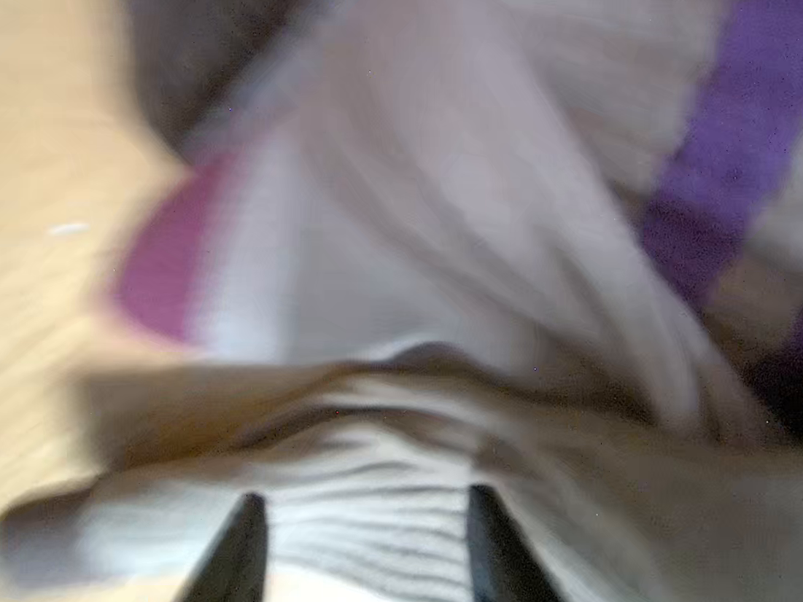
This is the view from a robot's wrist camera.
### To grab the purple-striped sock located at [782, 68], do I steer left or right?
Right.

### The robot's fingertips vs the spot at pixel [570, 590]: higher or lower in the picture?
Higher.

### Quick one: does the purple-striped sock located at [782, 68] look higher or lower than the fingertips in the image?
Higher.

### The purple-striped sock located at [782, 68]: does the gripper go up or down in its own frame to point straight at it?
Up.

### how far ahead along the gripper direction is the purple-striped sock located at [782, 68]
14 millimeters.

